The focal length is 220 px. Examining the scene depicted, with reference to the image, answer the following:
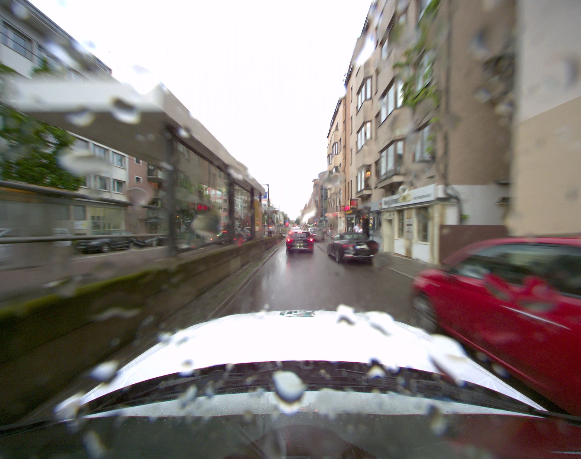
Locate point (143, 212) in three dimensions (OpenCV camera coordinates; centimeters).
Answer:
(-2044, -208, 2933)

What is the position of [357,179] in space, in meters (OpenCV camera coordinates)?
(5.32, -4.08, 18.30)

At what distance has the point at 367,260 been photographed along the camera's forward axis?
937 cm

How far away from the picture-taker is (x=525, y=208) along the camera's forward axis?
5289 mm

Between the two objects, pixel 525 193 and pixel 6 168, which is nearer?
pixel 525 193

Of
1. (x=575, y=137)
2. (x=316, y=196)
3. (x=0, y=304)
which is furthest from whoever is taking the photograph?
(x=316, y=196)

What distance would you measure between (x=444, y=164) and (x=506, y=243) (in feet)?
25.9

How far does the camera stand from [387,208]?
12.9 meters

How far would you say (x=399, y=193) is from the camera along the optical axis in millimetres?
10370

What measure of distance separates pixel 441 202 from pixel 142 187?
33777 millimetres

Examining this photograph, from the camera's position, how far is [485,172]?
858 centimetres

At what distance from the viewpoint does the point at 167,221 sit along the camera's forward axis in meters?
3.72

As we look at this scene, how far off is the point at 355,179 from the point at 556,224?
16.7 m

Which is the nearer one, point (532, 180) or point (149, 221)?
point (532, 180)

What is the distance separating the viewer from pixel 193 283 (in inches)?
171

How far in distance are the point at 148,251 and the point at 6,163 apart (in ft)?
58.5

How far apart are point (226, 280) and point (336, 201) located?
27347mm

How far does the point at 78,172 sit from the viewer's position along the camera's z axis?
51.7 feet

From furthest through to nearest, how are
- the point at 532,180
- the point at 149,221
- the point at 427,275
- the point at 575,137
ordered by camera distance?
the point at 149,221
the point at 532,180
the point at 575,137
the point at 427,275

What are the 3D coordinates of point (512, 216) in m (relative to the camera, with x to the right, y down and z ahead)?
(5.59, -0.30, 5.57)

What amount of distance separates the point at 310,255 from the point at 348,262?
3501 mm

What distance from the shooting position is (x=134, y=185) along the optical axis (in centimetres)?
2775

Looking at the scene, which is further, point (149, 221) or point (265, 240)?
point (149, 221)
